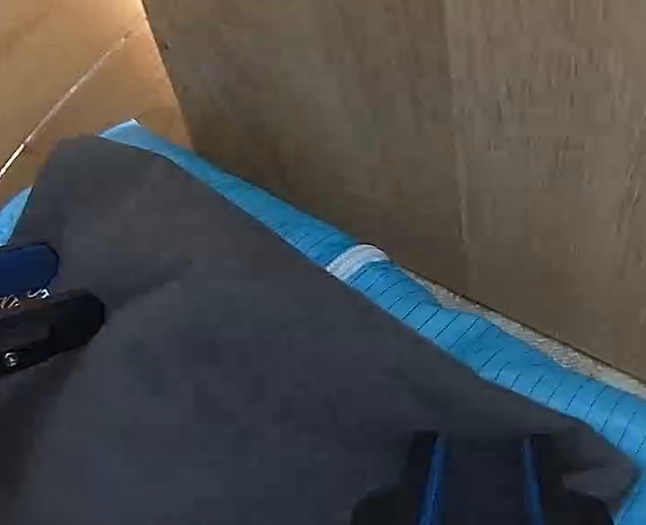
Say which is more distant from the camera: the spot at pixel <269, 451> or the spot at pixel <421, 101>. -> The spot at pixel <421, 101>.
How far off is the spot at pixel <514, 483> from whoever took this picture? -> 10.7 cm.
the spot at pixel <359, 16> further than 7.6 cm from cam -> Yes.
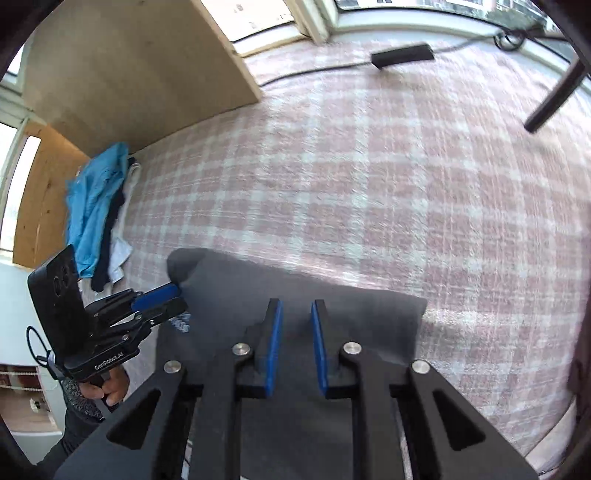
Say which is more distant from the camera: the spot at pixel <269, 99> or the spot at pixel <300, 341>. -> The spot at pixel <269, 99>.
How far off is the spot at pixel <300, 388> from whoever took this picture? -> 14.8 cm.
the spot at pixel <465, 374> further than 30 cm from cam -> No.
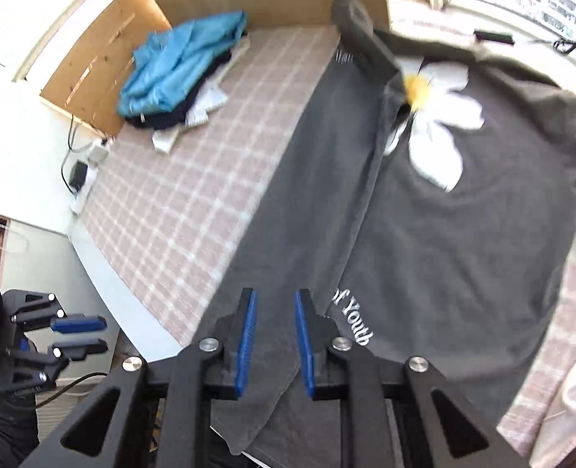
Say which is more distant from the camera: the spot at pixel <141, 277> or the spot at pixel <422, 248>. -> The spot at pixel <141, 277>.
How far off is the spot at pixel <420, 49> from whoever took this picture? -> 26.8 cm.
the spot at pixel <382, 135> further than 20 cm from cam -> Yes.
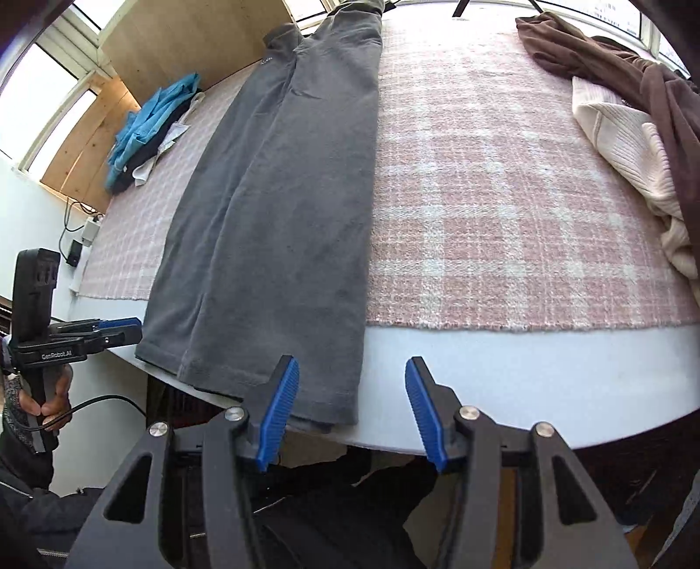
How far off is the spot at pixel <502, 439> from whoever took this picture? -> 6.3 cm.
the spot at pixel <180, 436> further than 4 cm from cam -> Yes.
